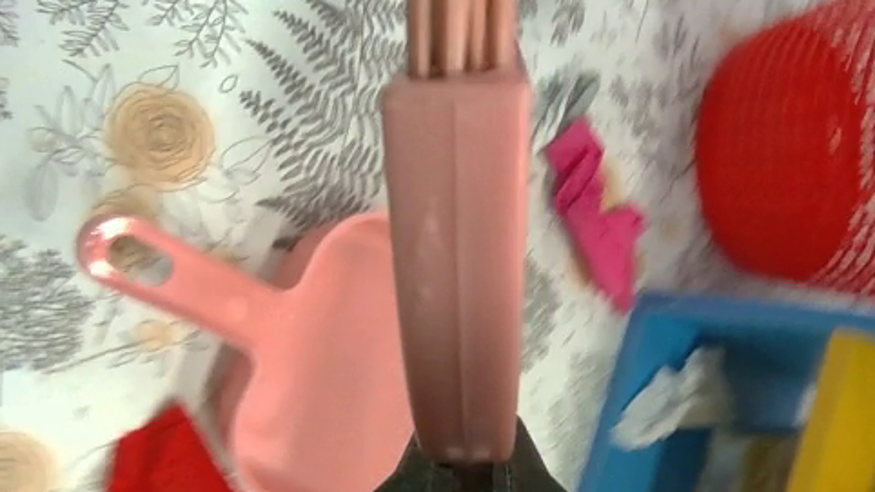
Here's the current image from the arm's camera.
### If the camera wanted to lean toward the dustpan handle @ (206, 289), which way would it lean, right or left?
left

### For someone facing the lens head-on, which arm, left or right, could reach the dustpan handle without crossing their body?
right

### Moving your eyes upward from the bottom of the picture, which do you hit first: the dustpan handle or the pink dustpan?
the pink dustpan

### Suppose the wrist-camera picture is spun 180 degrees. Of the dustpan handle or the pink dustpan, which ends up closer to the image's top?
the pink dustpan

